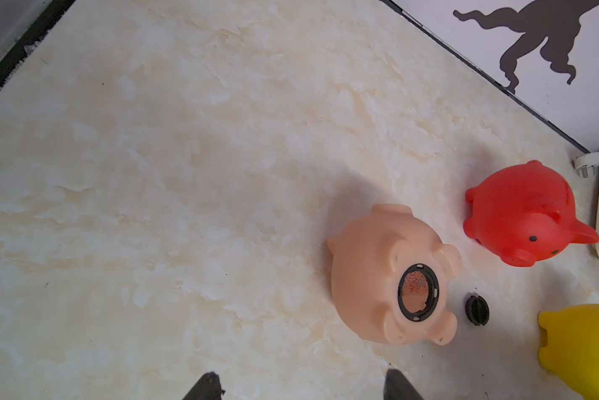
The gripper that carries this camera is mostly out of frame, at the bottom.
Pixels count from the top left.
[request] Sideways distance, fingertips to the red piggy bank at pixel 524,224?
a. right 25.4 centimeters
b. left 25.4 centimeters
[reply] a
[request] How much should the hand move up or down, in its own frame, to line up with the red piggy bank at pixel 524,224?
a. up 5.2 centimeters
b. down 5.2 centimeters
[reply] b
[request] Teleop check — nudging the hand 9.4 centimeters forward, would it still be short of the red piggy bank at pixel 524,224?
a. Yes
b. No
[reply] a
